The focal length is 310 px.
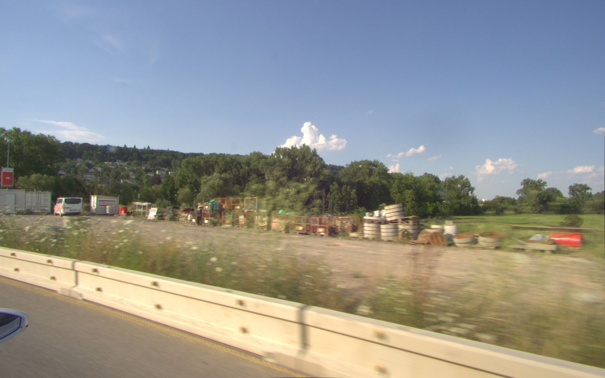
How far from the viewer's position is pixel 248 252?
10003 mm

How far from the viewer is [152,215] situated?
2997 cm

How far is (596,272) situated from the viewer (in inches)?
285

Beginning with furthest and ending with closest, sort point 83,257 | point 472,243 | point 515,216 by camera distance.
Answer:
point 472,243, point 83,257, point 515,216

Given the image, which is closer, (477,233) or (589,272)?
(589,272)

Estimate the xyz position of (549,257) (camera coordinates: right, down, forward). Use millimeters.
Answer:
(7390, 1820, 9263)

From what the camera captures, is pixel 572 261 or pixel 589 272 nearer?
pixel 589 272

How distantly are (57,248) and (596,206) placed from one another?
891 centimetres

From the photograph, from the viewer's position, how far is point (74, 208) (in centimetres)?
3357

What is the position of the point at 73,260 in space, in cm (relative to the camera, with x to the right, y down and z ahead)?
(-355, 97, 478)

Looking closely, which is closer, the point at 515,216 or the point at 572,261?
the point at 515,216

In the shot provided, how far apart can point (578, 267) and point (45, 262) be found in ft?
37.8

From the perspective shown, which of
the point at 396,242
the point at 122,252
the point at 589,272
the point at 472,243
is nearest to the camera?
the point at 122,252

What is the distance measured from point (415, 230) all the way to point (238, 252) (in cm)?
762

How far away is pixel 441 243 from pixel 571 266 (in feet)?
15.1

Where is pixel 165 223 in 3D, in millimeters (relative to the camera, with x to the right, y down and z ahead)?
(-10271, 2102, 23197)

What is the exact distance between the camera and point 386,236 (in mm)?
13724

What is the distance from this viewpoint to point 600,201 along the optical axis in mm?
2674

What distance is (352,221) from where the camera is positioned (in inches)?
675

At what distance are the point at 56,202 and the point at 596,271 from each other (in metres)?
45.5

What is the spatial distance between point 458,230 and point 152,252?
12272 mm

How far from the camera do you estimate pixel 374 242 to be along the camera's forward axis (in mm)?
13365

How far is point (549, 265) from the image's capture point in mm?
8058
